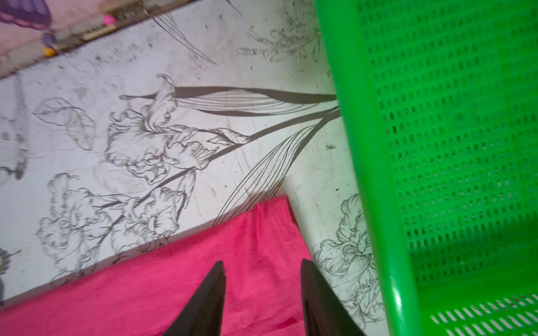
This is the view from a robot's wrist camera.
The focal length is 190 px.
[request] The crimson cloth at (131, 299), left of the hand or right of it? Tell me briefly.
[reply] That's left.
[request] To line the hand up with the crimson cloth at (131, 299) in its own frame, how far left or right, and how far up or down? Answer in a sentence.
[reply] It's 14.3 cm to the left and 12.1 cm down in the gripper's frame.
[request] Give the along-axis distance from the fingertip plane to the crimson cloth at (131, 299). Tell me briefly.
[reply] 5.7 cm ahead.
